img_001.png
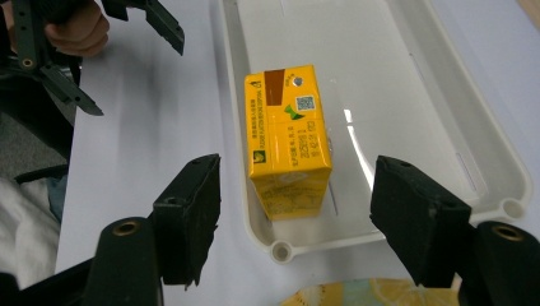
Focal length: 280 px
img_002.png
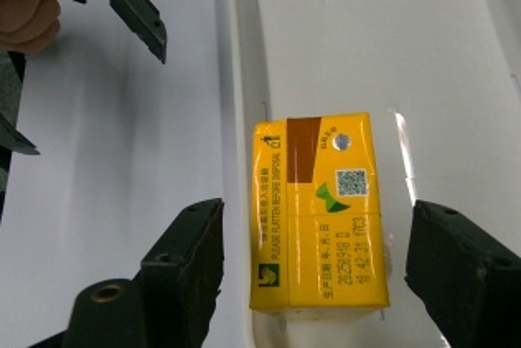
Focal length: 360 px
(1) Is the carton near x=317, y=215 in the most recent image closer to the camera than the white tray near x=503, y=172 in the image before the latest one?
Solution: yes
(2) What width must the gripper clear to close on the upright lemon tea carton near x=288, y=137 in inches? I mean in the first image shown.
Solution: approximately 1.6 inches
